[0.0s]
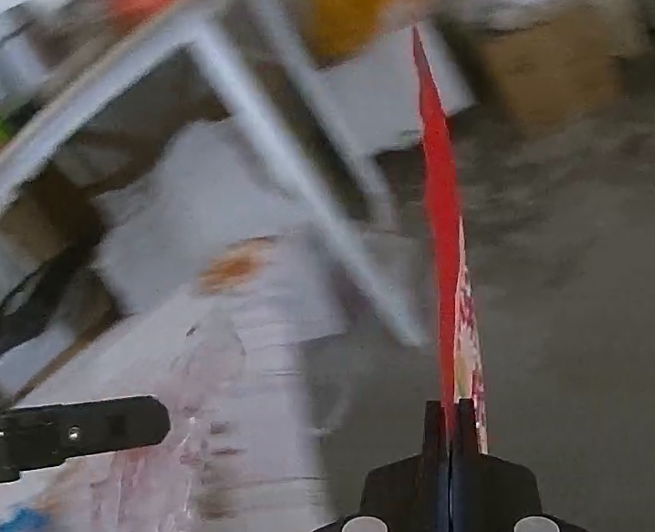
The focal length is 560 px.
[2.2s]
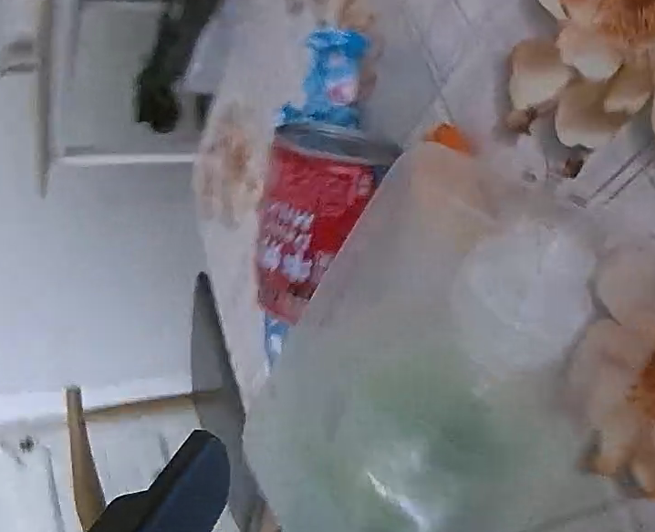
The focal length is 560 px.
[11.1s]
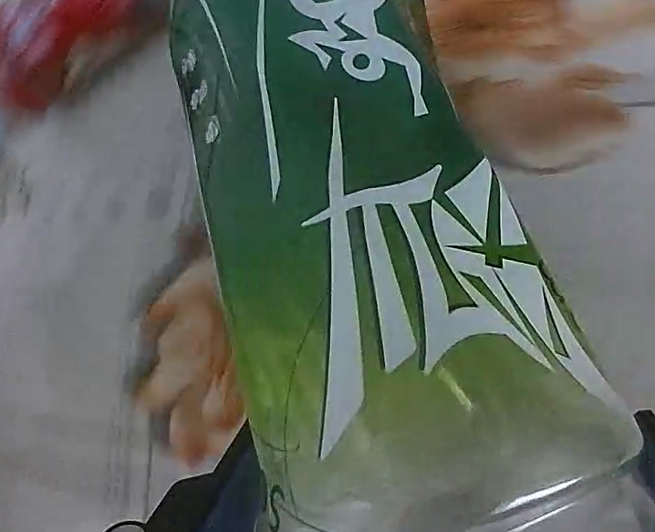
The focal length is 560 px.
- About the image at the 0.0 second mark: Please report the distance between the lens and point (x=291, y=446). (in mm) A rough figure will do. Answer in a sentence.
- From the look of it, point (x=291, y=446) is 337 millimeters from the camera.
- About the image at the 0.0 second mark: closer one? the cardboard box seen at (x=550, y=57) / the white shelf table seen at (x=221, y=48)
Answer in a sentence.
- Looking at the cardboard box seen at (x=550, y=57) and the white shelf table seen at (x=221, y=48), the camera sits closer to the white shelf table.
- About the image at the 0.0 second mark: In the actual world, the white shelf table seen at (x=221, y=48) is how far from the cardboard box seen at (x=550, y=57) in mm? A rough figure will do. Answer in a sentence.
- The estimated distance from the cardboard box seen at (x=550, y=57) to the white shelf table seen at (x=221, y=48) is 842 millimeters.
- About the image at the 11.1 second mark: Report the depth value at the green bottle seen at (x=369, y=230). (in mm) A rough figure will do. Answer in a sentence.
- Measured from the camera, the green bottle seen at (x=369, y=230) is 100 millimeters away.
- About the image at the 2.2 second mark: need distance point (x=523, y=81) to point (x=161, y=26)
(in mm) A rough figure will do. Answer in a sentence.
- The straight-line distance between point (x=523, y=81) and point (x=161, y=26) is 1187 millimeters.
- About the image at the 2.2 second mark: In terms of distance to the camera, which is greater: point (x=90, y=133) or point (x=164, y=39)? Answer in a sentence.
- Of point (x=90, y=133) and point (x=164, y=39), the one with the larger depth is point (x=90, y=133).
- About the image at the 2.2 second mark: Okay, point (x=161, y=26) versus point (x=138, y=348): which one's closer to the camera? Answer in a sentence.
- Comparing point (x=161, y=26) and point (x=138, y=348), the smaller distance from the camera belongs to point (x=161, y=26).
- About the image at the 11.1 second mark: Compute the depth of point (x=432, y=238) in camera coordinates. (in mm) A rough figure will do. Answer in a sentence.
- The camera depth at point (x=432, y=238) is 99 millimeters.
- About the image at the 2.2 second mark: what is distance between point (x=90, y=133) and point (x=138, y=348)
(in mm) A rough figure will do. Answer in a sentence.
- The segment joining point (x=90, y=133) and point (x=138, y=348) has a length of 624 millimeters.
